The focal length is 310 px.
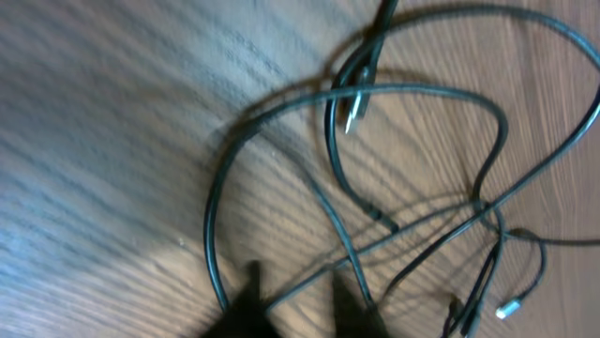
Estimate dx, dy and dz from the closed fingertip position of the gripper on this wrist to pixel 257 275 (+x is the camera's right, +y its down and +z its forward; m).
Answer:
(-0.023, 0.024, 0.072)

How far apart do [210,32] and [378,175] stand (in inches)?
4.50

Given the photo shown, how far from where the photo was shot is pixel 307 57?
0.13 meters

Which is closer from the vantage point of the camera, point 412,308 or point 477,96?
point 477,96

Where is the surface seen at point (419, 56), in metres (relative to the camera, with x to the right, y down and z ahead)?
(0.061, -0.058, 0.155)

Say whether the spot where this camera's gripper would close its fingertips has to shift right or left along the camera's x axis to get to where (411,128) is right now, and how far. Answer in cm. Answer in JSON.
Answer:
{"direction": "right", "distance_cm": 6.3}

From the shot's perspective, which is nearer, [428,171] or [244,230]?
[244,230]

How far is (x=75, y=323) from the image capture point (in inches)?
5.27

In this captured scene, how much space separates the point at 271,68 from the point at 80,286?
12.3 cm

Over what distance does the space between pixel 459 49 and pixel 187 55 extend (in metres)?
0.14

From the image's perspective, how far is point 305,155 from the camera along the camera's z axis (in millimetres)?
149

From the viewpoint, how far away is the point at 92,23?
3.77 inches

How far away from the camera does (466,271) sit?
0.887ft

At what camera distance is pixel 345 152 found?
15.9 centimetres

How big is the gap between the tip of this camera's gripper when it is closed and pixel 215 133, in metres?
0.07

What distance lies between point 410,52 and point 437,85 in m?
0.03

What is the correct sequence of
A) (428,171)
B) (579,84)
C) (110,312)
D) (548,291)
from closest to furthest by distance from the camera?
(110,312) → (428,171) → (579,84) → (548,291)

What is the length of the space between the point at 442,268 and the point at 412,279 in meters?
0.03

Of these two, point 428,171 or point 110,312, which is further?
point 428,171

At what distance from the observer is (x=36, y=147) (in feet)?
0.34

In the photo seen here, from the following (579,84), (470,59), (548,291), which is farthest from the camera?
(548,291)

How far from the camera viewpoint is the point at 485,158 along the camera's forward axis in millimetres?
214

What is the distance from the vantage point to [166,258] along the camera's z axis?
14.0cm

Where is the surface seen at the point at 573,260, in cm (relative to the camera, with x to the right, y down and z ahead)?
(34.5, 11.5, 38.2)

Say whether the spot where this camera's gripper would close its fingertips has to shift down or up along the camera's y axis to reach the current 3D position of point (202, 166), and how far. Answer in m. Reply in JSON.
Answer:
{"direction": "up", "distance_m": 0.035}

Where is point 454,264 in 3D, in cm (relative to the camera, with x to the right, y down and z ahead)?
(12.9, 8.0, 25.5)

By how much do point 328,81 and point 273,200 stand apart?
0.06m
